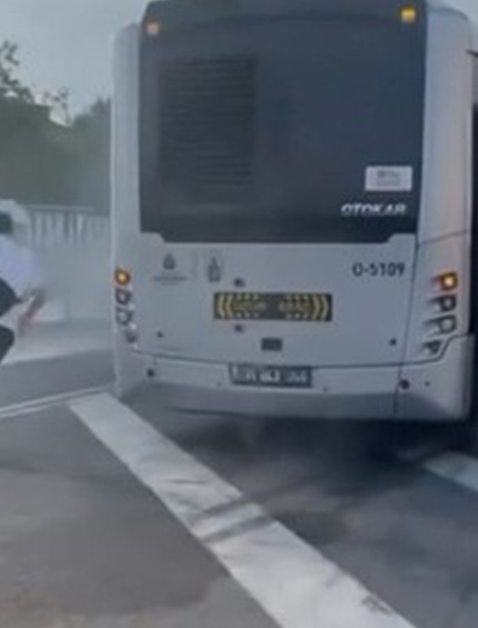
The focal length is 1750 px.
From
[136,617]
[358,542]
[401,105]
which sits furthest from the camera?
[401,105]

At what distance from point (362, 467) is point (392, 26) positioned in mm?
3068

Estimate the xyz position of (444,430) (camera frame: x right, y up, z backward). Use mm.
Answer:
(1649, -934, -14023)

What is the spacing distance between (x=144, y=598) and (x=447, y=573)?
5.32 ft

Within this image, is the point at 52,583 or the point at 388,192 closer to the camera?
the point at 52,583

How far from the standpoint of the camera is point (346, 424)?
14.0 m

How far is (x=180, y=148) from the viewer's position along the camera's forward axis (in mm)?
12532

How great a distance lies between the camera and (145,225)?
1263 centimetres

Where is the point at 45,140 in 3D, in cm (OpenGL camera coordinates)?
(-408, 365, -3686)

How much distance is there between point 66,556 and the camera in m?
8.72

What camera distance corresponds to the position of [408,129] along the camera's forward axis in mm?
11868

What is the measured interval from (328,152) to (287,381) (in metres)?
1.62

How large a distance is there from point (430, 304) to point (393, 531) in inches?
103

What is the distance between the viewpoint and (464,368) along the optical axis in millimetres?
12177

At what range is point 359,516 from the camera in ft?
33.4

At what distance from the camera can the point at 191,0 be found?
40.8 feet

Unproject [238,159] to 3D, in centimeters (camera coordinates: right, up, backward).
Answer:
(0, 109, -1232)

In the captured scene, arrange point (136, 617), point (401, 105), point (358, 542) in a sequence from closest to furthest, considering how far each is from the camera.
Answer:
1. point (136, 617)
2. point (358, 542)
3. point (401, 105)

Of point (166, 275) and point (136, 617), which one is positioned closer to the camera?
point (136, 617)

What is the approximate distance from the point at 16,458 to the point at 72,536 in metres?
3.01

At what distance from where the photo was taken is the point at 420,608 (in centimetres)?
774

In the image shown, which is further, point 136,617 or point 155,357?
point 155,357

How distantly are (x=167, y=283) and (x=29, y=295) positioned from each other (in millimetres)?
1078
